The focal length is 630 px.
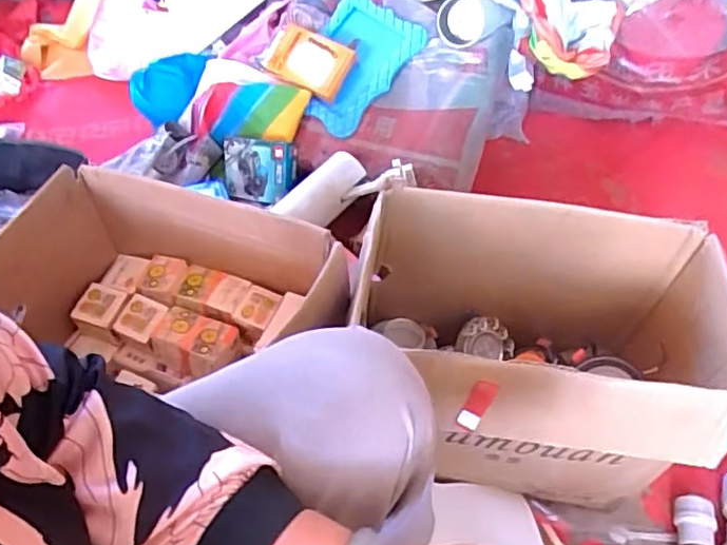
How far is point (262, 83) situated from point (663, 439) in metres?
0.82

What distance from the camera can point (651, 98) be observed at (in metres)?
1.18

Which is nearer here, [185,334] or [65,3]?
[185,334]

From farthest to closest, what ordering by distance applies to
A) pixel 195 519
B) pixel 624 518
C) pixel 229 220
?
1. pixel 624 518
2. pixel 229 220
3. pixel 195 519

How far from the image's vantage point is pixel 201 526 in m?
0.32

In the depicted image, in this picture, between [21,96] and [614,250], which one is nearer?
[614,250]

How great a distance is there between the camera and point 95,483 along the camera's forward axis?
1.047ft

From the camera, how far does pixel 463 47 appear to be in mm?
1026

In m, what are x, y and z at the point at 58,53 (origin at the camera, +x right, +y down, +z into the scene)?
(-0.781, -0.562, 1.572)

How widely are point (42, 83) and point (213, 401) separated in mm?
1356

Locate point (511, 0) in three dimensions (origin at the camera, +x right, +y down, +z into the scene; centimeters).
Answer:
(24.1, -44.6, 104.5)

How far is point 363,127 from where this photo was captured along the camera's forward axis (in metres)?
1.03

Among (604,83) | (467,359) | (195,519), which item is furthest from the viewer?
(604,83)

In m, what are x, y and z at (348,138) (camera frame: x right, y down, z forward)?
(-0.025, -0.222, 1.042)

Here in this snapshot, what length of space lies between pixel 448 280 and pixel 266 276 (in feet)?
0.77

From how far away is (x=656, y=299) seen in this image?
78.0 cm

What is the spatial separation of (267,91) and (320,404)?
80.5 cm

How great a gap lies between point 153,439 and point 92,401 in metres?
0.04

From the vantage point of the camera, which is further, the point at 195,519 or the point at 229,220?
the point at 229,220

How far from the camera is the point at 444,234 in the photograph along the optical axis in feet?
2.47

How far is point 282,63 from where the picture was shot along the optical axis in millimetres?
1082

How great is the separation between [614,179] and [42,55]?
4.619 ft

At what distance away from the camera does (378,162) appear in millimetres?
1044
